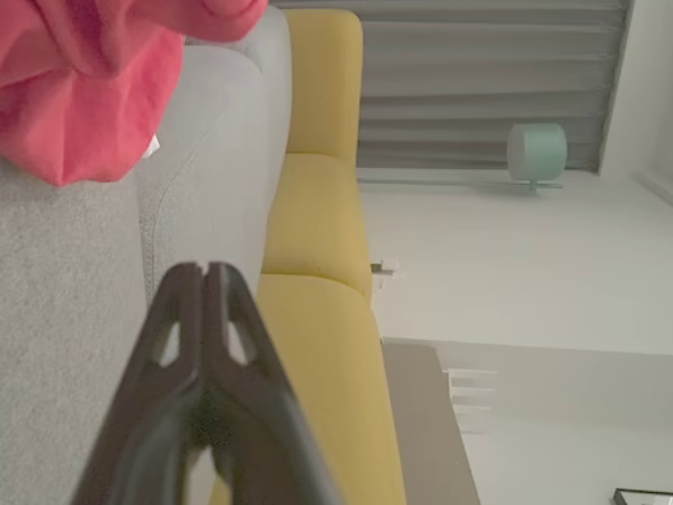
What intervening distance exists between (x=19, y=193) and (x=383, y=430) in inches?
46.45

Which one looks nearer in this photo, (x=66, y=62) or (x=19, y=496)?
(x=66, y=62)

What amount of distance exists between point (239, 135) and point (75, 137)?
35.41 inches

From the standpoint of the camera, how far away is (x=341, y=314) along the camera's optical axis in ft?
5.43

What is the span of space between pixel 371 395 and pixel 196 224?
30.48 inches

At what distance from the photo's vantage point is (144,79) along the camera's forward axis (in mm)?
263

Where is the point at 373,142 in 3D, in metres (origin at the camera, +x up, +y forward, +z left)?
(0.650, 3.878, -0.202)

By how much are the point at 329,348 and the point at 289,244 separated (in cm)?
53.2

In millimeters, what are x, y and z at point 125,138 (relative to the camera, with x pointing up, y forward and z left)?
(44, 237, 81)

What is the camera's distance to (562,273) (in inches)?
106.48

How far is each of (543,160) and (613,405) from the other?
148.8cm

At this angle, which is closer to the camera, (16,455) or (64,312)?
(16,455)

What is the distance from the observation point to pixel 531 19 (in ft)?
11.98

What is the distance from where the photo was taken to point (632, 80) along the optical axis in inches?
147.30

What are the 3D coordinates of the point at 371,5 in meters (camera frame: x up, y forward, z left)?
(1.347, 3.565, -0.185)

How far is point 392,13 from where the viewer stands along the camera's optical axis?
3589 millimetres

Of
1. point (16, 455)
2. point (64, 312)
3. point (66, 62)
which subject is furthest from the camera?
point (64, 312)

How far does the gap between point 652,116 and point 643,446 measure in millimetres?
2246

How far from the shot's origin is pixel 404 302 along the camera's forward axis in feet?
7.89

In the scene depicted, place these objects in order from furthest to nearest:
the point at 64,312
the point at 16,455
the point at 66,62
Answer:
1. the point at 64,312
2. the point at 16,455
3. the point at 66,62

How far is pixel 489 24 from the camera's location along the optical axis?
11.965 feet

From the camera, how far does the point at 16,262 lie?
205 millimetres
